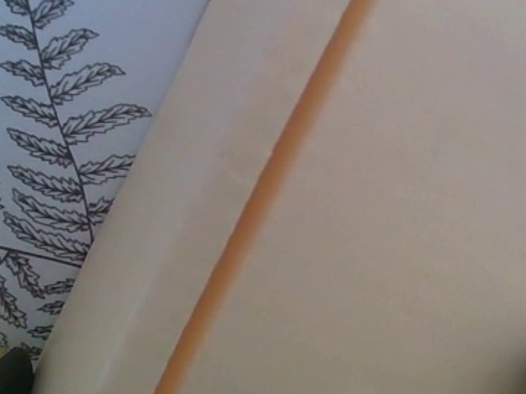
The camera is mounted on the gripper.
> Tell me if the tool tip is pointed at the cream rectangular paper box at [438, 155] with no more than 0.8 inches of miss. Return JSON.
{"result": false}
